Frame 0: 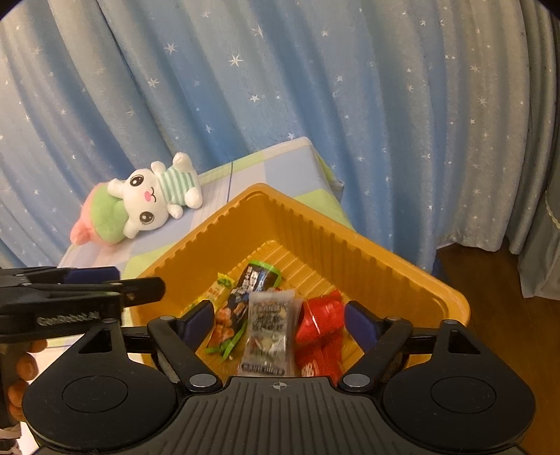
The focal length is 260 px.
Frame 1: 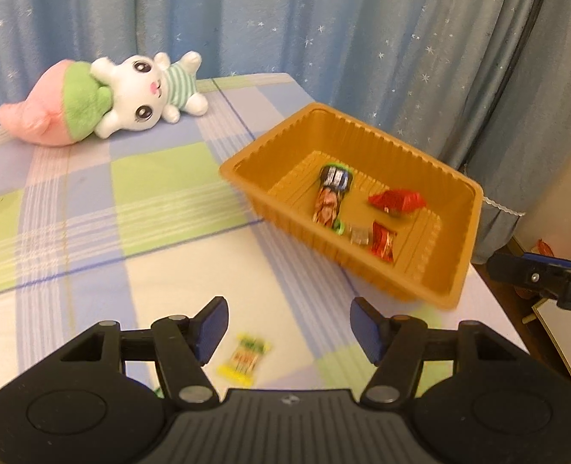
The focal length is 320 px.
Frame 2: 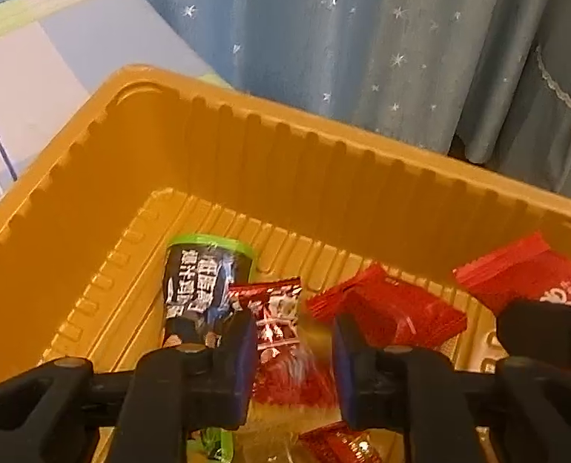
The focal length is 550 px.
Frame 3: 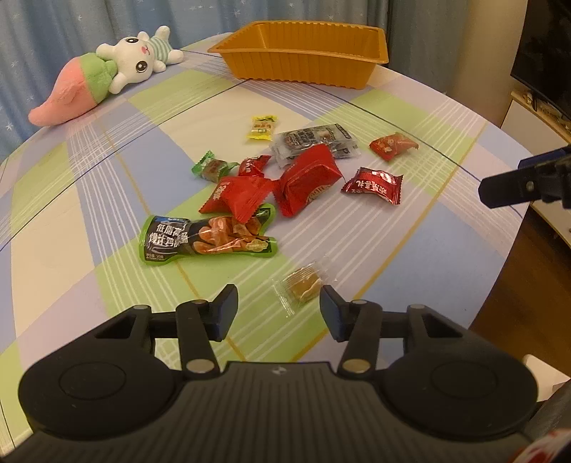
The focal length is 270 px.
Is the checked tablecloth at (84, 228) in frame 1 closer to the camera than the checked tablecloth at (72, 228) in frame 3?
No.
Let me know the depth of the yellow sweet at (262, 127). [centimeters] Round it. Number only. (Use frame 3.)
29
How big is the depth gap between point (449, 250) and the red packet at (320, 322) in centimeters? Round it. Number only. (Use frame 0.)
84
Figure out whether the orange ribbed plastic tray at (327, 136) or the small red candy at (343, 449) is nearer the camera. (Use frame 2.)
small red candy
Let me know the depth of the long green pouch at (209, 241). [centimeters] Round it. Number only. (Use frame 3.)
20
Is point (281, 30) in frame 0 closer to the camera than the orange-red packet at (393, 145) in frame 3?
No.
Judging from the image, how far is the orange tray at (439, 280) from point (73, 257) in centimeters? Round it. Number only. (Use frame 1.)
40
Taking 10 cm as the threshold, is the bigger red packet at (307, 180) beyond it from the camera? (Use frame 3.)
Yes.
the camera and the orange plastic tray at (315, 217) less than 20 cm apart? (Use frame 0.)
No.
